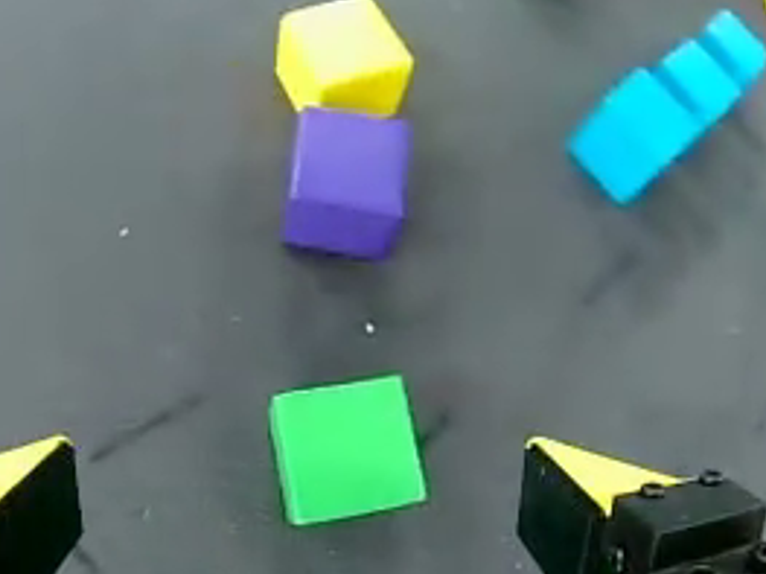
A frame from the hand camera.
- Sorting the purple cube near [345, 208] and the yellow cube near [345, 56] by pixel row counted from the top, largest first, which ends up first in the list: the purple cube near [345, 208] or the yellow cube near [345, 56]?
= the purple cube
- After turning the picture upside down, would the purple cube near [345, 208] end up nearer the top edge than the yellow cube near [345, 56]?
= yes
